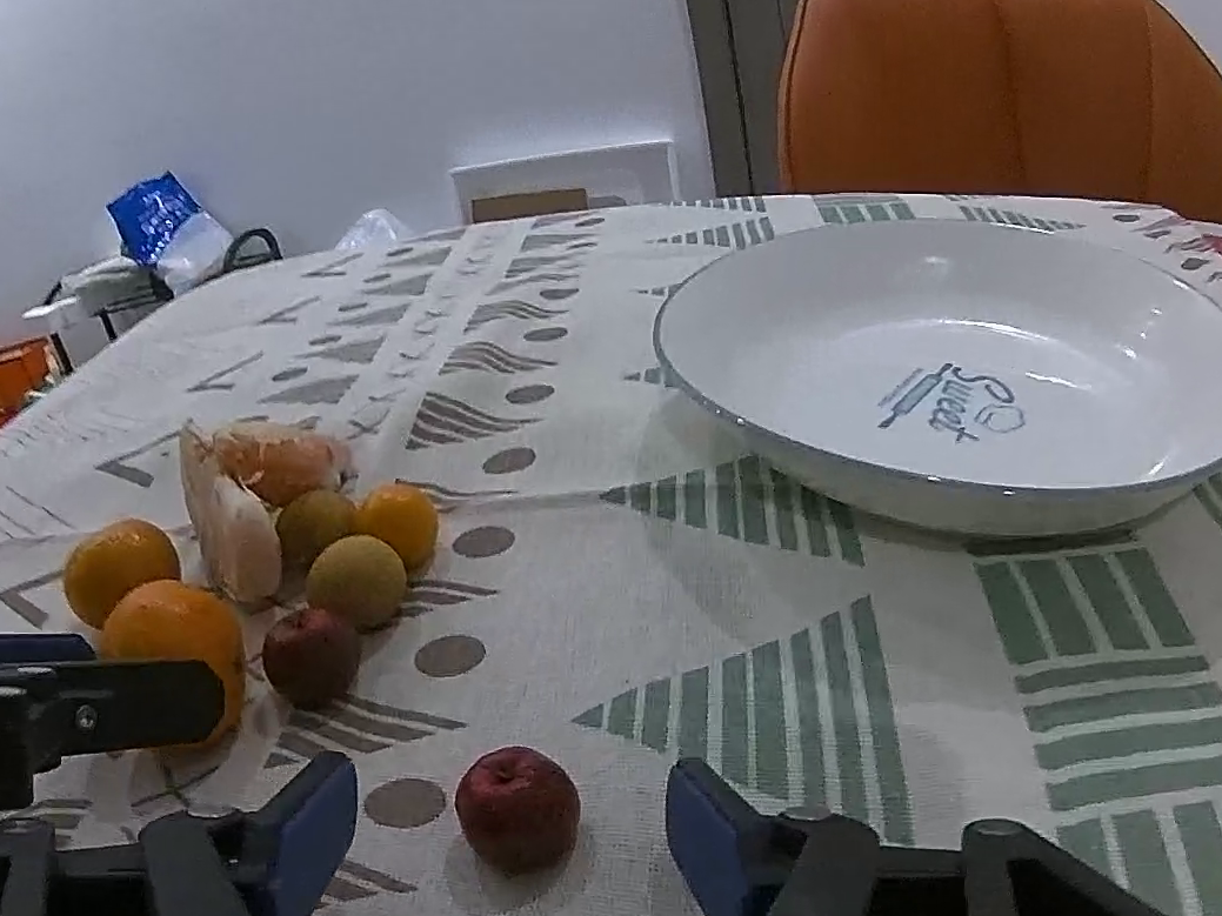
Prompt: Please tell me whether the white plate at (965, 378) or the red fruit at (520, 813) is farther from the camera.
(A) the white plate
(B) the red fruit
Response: A

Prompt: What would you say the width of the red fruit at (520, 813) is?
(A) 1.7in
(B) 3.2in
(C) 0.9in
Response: C

